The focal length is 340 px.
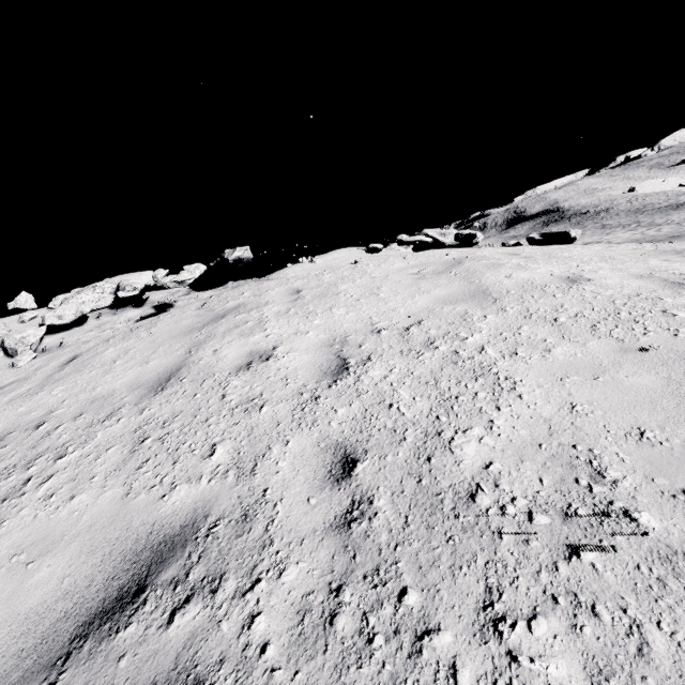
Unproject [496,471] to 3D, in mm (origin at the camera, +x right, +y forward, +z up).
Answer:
(908, 2025, -763)

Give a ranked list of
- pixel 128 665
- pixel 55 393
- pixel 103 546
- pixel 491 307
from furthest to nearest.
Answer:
pixel 55 393 → pixel 491 307 → pixel 103 546 → pixel 128 665

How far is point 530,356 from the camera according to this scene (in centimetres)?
296

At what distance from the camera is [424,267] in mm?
6348

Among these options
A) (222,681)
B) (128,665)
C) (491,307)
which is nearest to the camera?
(222,681)

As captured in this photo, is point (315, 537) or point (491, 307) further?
point (491, 307)

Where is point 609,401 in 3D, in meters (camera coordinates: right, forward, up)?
(1.78, 2.28, -0.40)

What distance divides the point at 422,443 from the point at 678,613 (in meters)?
1.35

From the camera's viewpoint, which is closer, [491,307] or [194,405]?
[194,405]

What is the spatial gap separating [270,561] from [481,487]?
4.09 ft

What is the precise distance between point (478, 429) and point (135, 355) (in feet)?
16.3

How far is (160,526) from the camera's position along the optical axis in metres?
2.27

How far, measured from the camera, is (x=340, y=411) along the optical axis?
2.96 metres

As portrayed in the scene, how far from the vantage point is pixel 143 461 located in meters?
2.90

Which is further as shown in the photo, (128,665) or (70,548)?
(70,548)

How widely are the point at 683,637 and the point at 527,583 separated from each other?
471mm

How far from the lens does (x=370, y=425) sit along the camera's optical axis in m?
2.69

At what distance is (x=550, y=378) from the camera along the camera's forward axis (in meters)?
2.64

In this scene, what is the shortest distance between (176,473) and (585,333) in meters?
3.67

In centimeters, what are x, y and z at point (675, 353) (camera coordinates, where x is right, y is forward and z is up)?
(247, 253, -8)

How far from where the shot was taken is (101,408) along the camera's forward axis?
3975mm

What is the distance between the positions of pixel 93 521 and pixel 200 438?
0.88 meters

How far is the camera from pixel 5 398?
17.1 ft
